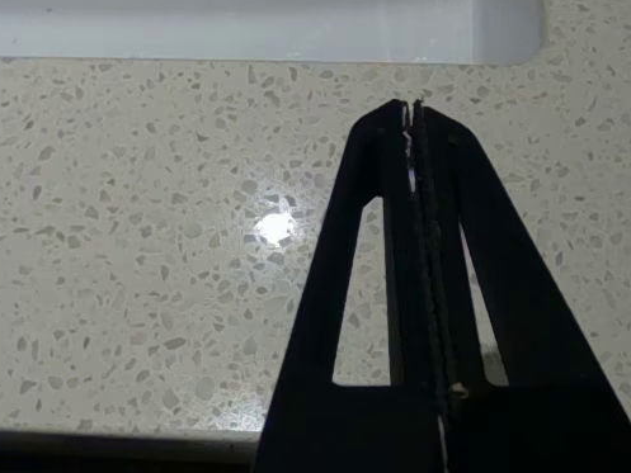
Of pixel (x=441, y=1) and pixel (x=62, y=297), the more remote from the camera is pixel (x=441, y=1).
Of pixel (x=57, y=164) and pixel (x=145, y=398), the one nearer the lens is pixel (x=145, y=398).
Measured from the camera, pixel (x=111, y=246) is 23.3cm away.
Measured from the camera, pixel (x=250, y=297) is 22.0cm away.
From the viewpoint of this photo, pixel (x=73, y=203) is 24.1cm away.
